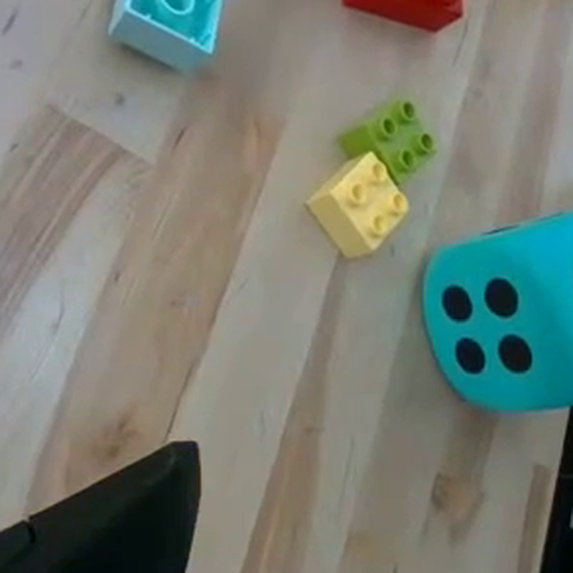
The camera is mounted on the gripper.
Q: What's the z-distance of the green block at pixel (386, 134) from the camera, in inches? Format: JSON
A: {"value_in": 10.8}
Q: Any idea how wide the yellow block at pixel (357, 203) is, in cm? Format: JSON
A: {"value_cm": 3.7}
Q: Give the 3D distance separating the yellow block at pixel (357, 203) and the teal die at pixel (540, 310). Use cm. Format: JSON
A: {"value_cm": 8.7}
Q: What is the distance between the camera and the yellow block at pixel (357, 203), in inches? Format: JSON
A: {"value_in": 10.4}
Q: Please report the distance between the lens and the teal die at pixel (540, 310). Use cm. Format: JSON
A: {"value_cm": 25.9}
